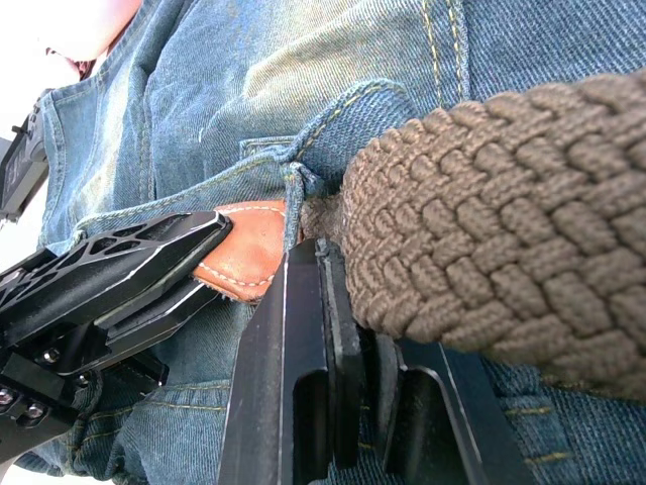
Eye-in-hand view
How far back is the spot at pixel (x=447, y=51) relative to the spot at pixel (x=443, y=376), as seen by the camera?
(A) 4.0 centimetres (B) 1.9 centimetres (C) 0.9 centimetres
Answer: A
Which object lies further away from the lens, the spot at pixel (x=61, y=138) or the spot at pixel (x=168, y=449)?
(A) the spot at pixel (x=168, y=449) (B) the spot at pixel (x=61, y=138)
Answer: B
The spot at pixel (x=262, y=233) and the spot at pixel (x=331, y=243): which of them is farther from the lens?
(A) the spot at pixel (x=262, y=233) (B) the spot at pixel (x=331, y=243)
Answer: A
Distance of the spot at pixel (x=237, y=57) relative to the spot at pixel (x=61, y=138)?
(A) 6.3 centimetres (B) 28.6 centimetres (C) 13.4 centimetres (D) 2.9 centimetres
Answer: B
Depth of the spot at pixel (x=237, y=57) from the viewer?
(A) 17.0 centimetres (B) 57.3 centimetres (C) 9.2 centimetres (D) 31.2 centimetres
Answer: A
